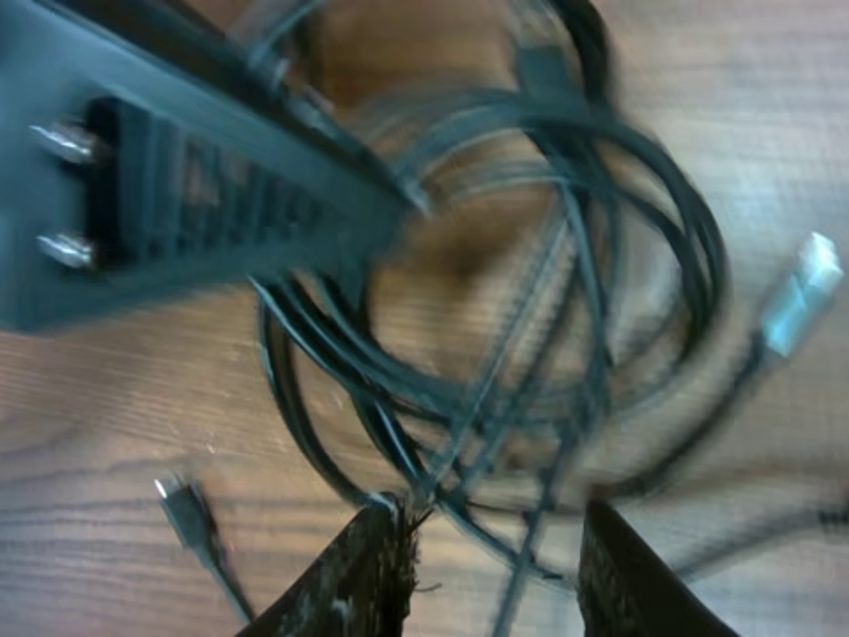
For alignment with the silver-tipped plug at 800,299, what lateral step should the arm take?
A) right by 8.6 cm B) left by 8.6 cm
Answer: A
How far in the gripper's pointing direction does the silver-tipped plug at 800,299 lie beyond the fingertips?
A) 8.1 cm B) 21.9 cm C) 13.3 cm
Answer: A
Up or down, and how much, to bring the fingers in line with the silver-tipped plug at 800,299 in the wrist camera picture?
Answer: Up by 0.7 cm.
